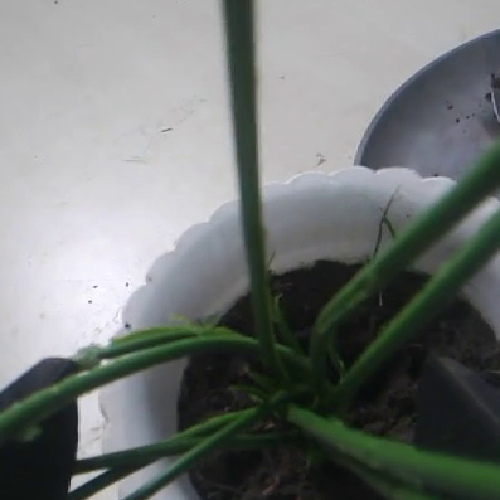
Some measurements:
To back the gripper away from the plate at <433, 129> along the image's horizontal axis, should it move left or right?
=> left
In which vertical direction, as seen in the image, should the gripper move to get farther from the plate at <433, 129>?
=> down
